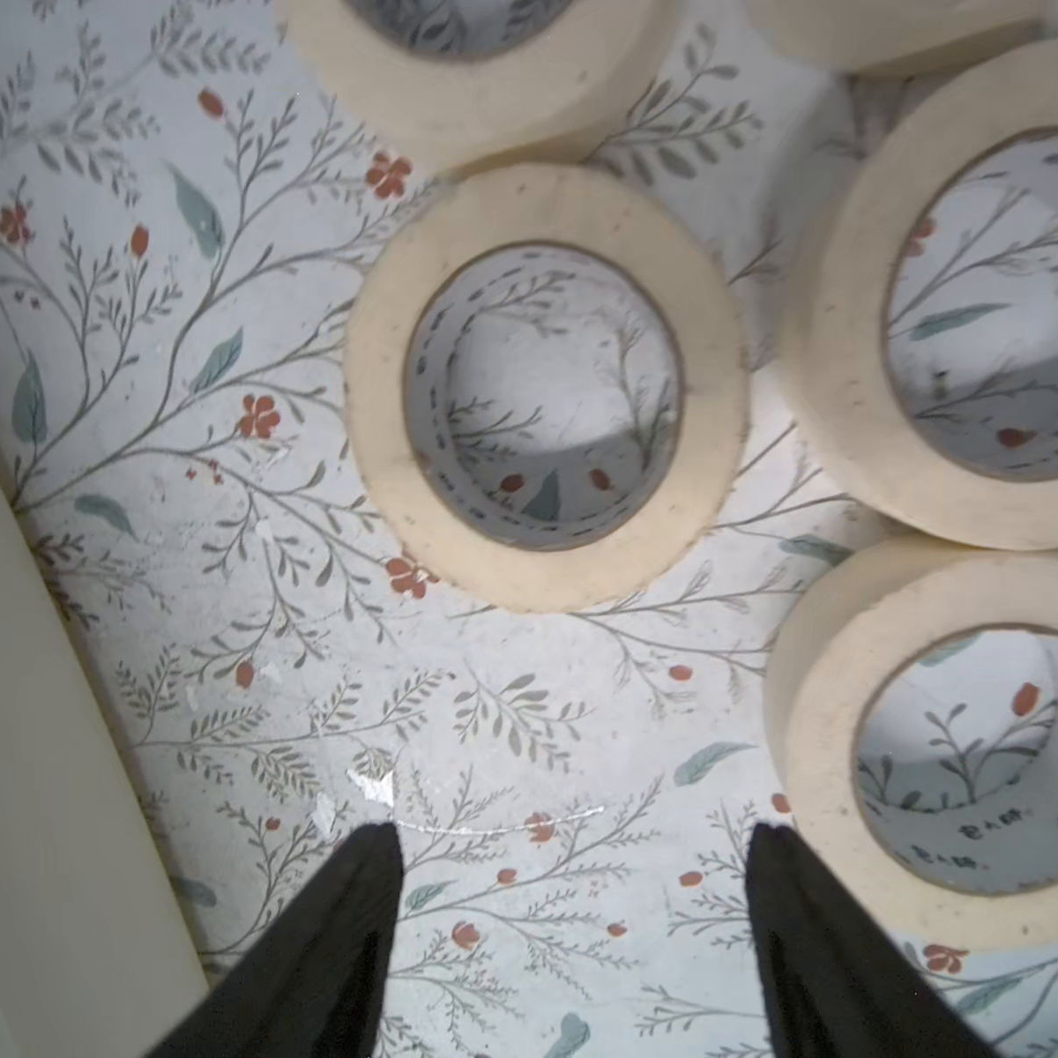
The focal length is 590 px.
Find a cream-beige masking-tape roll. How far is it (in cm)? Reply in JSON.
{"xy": [989, 721], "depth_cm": 20.9}
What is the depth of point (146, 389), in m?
0.218
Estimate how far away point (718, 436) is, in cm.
16.6
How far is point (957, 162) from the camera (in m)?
0.149
